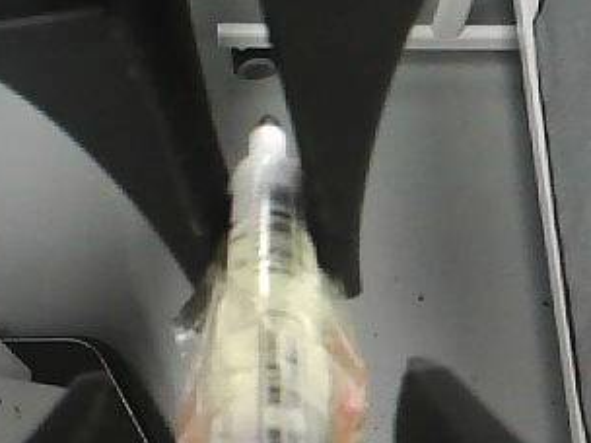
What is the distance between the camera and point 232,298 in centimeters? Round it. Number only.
12
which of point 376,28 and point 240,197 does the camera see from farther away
point 240,197
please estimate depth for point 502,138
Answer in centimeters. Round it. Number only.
119
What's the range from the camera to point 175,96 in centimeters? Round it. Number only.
13
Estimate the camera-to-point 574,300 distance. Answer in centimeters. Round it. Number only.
66
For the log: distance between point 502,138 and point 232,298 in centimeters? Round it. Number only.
110
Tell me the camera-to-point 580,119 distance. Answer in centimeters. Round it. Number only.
64
